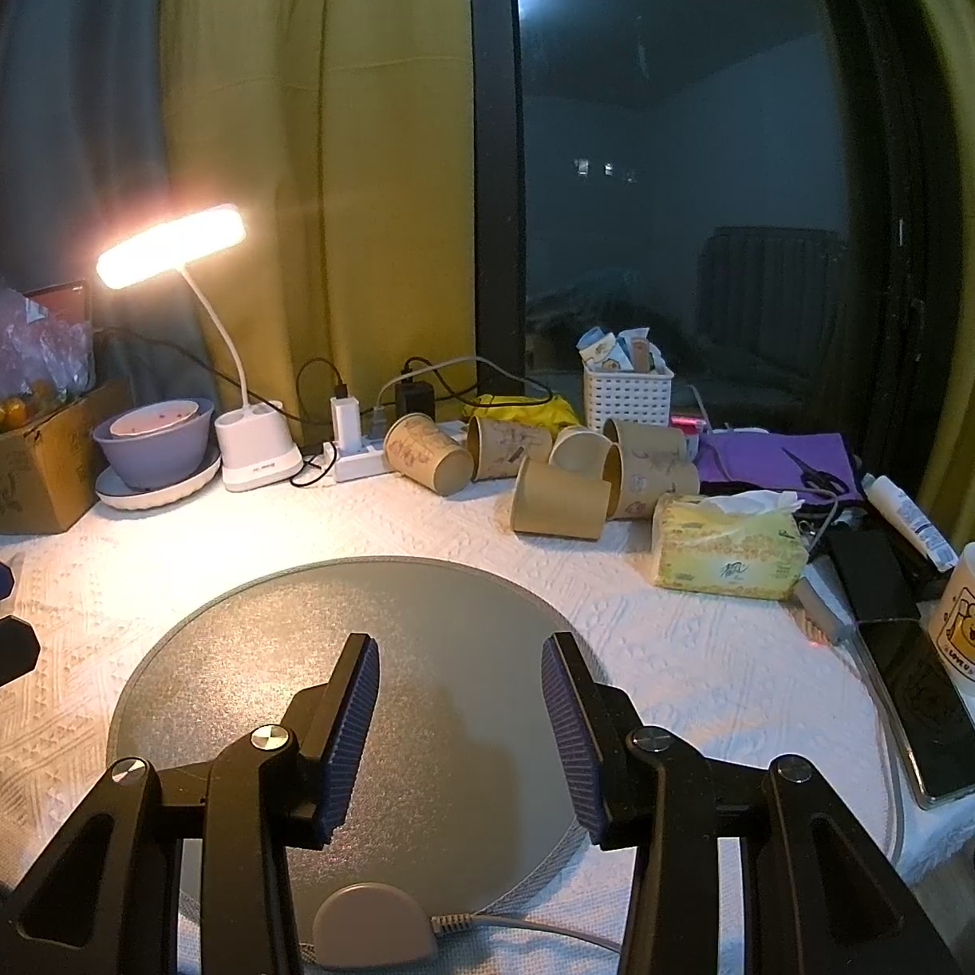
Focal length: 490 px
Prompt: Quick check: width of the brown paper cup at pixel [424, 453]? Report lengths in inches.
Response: 2.3 inches.

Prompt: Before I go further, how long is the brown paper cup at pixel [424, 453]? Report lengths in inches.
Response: 4.1 inches.

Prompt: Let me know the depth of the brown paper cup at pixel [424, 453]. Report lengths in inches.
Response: 19.7 inches.

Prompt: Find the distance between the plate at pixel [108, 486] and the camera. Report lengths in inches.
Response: 19.9 inches.

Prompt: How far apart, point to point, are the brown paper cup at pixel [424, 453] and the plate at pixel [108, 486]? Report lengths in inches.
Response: 16.0 inches.

